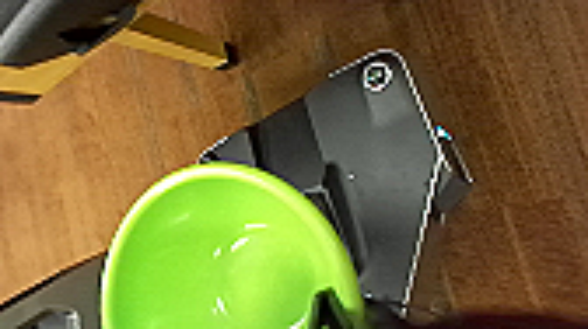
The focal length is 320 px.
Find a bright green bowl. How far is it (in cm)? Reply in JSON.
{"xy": [229, 253], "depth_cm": 17.5}
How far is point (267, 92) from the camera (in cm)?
110.9
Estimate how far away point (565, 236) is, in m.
0.723
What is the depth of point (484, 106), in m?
0.779
